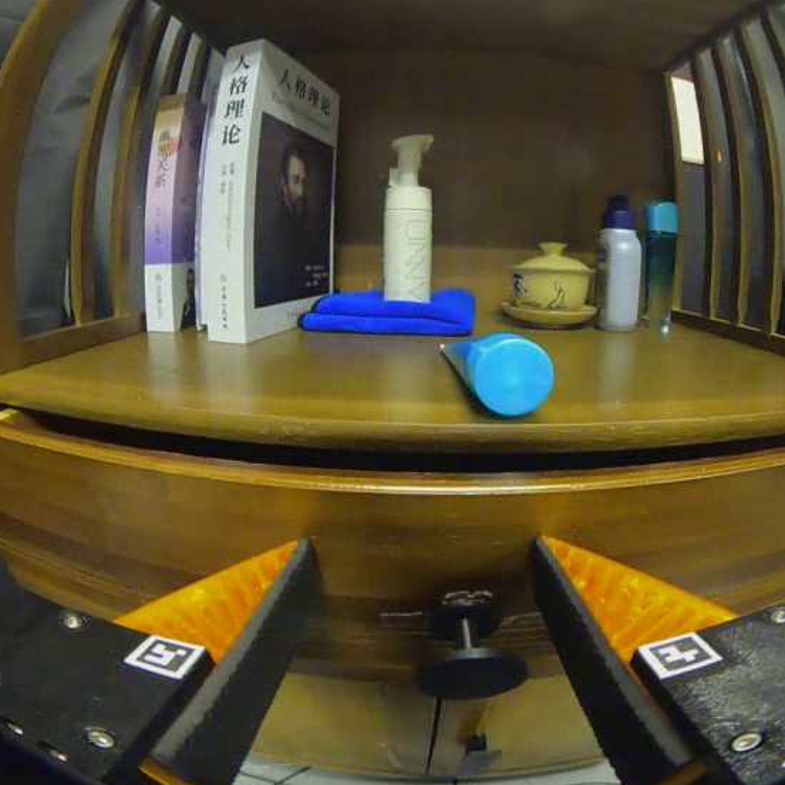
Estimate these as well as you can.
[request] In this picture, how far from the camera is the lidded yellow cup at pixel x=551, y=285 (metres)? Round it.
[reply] 0.39 metres.
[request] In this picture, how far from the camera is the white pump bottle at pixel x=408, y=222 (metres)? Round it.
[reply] 0.39 metres.
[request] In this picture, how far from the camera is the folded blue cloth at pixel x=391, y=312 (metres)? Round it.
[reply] 0.37 metres.
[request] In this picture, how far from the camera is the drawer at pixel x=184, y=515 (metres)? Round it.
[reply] 0.14 metres.
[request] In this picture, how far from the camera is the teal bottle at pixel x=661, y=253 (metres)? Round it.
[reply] 0.40 metres.
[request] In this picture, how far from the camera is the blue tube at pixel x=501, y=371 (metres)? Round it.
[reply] 0.17 metres.
